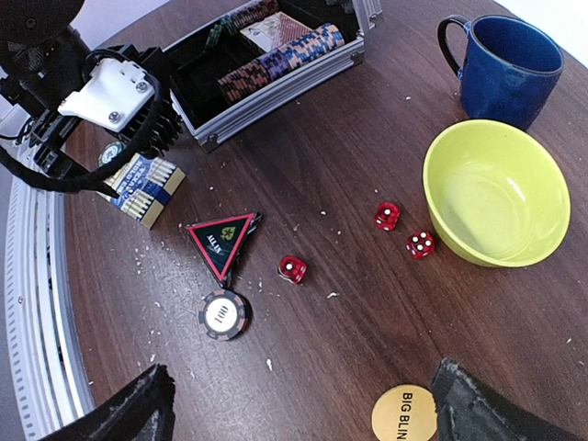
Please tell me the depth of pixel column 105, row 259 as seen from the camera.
I'd estimate 0.276 metres.

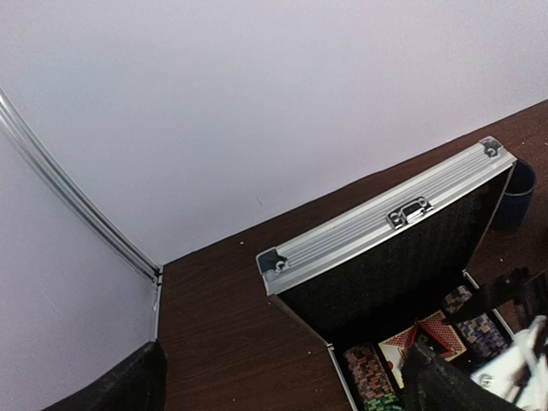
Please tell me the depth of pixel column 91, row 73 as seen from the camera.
I'd estimate 0.347 metres.

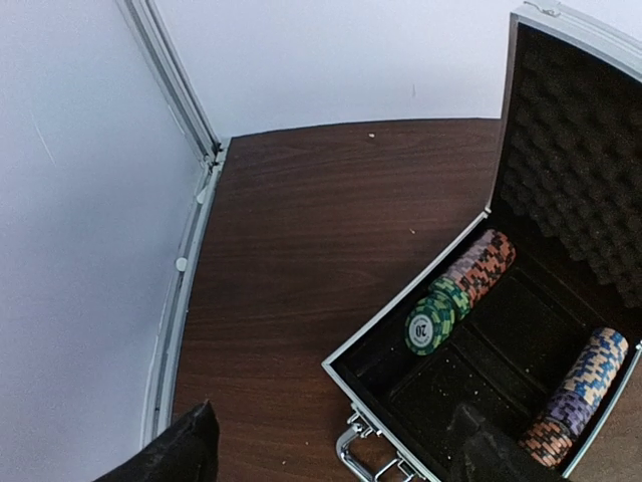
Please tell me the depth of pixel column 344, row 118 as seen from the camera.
I'd estimate 0.446 metres.

